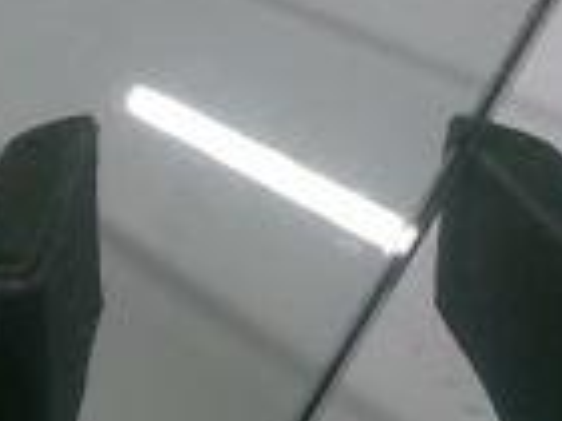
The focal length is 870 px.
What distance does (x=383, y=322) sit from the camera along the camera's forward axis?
6.95 inches

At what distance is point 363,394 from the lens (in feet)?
0.550

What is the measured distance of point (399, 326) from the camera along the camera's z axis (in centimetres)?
17.6

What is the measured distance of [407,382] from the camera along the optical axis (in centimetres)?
16.9

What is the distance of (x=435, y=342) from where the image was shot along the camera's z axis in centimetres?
17.4
